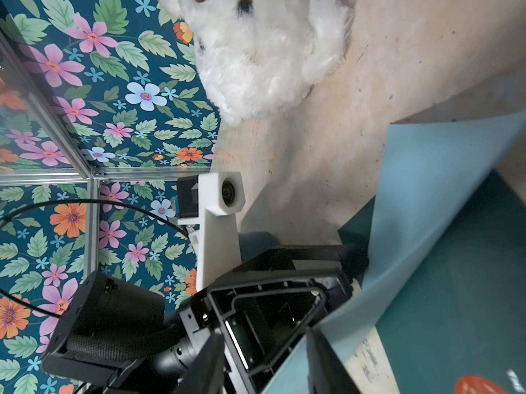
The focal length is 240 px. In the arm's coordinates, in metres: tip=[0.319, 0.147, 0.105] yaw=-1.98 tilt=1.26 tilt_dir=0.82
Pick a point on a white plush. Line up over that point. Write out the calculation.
White plush: at (268, 42)
Going straight down, the gripper lands at: (440, 306)
Gap right in the image ≈ -0.096 m
Gap up in the image ≈ 0.150 m
Image right, in the arm's axes = (cos(yaw), sin(yaw)) = (cos(-1.98), sin(-1.98)) = (-0.398, -0.917)
Image up, in the arm's axes = (-sin(yaw), cos(yaw)) = (0.917, -0.398)
Move = gap right × image right + gap up × image up = -0.096 × (-0.398, -0.917) + 0.150 × (0.917, -0.398) = (0.176, 0.028) m
Target = tip + move = (0.319, 0.147) + (0.176, 0.028) = (0.495, 0.175) m
Distance to move = √(0.176² + 0.028²) = 0.178 m
Lined up already (within 0.02 m)? 0.178 ≥ 0.02, so no
